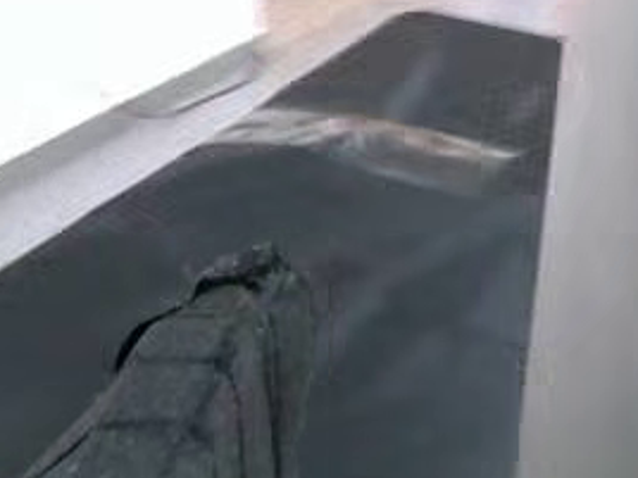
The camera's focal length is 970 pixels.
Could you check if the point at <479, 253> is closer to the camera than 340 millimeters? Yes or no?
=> No.
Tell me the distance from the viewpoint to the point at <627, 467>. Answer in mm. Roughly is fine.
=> 60
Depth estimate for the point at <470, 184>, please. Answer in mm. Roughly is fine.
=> 483
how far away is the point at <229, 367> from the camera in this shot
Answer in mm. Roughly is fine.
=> 80
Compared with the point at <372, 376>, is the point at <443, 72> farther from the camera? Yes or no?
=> Yes.
